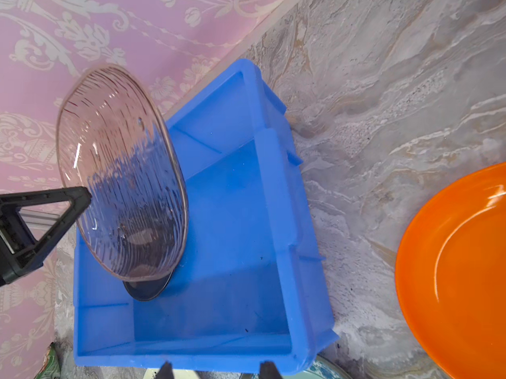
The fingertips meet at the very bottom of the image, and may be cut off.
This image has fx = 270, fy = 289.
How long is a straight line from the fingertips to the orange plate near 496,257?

219mm

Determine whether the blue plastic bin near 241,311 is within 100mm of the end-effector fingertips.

no

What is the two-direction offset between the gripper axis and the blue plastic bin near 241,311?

34mm to the right, 140mm down

